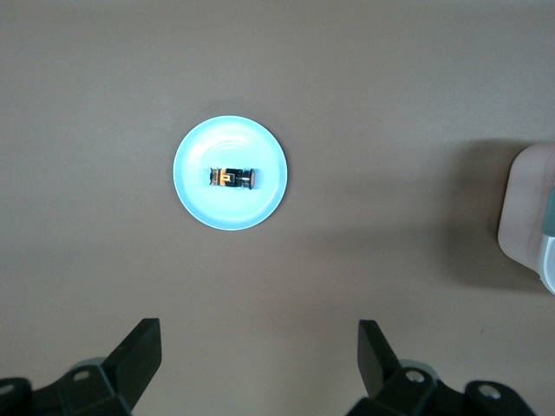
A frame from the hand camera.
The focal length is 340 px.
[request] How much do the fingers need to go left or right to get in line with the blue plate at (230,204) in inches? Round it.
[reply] 3 to the left
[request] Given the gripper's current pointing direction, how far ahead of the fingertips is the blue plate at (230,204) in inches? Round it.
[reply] 16
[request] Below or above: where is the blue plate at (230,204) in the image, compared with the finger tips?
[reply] above
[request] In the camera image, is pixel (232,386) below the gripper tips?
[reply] yes
